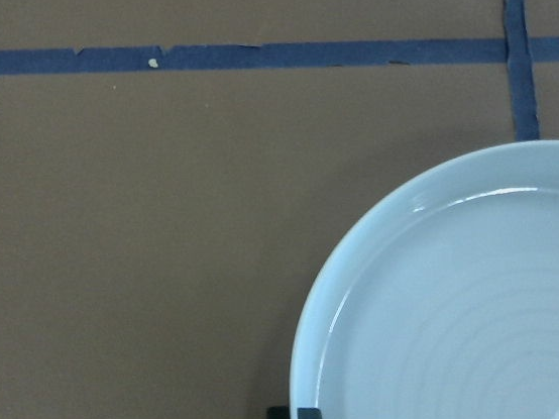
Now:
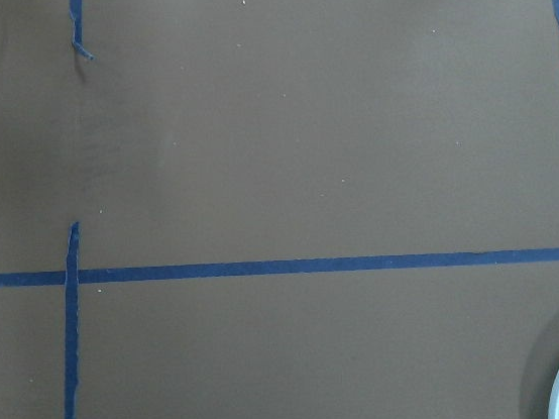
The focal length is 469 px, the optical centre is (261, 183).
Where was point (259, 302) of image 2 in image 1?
out of view
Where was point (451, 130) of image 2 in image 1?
out of view
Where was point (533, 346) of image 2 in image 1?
out of view
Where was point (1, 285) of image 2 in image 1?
[391, 60]
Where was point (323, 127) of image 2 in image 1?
out of view
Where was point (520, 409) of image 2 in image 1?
out of view
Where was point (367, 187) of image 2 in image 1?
out of view
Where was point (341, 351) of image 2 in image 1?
out of view
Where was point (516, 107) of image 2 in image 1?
out of view
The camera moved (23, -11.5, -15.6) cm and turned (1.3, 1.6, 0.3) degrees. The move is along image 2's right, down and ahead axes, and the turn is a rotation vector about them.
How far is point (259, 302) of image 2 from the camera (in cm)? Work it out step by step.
Same point in image 1: out of view, so can't triangulate
Depth by eye ≈ 34.4 cm
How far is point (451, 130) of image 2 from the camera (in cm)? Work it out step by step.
Same point in image 1: out of view, so can't triangulate
Depth by eye ≈ 37.1 cm
